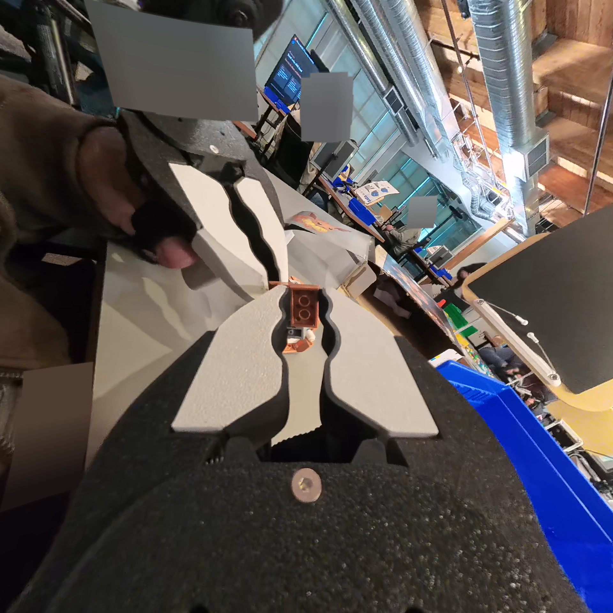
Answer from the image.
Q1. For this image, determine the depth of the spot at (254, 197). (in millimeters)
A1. 172 mm.

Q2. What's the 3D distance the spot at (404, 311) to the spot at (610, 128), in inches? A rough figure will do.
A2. 198 in.

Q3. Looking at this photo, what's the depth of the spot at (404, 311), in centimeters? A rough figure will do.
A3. 63 cm.

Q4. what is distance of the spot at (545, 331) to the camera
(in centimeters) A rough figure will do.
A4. 52 cm.

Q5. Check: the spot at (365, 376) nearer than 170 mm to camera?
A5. Yes.

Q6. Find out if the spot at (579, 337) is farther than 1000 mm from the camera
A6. No.

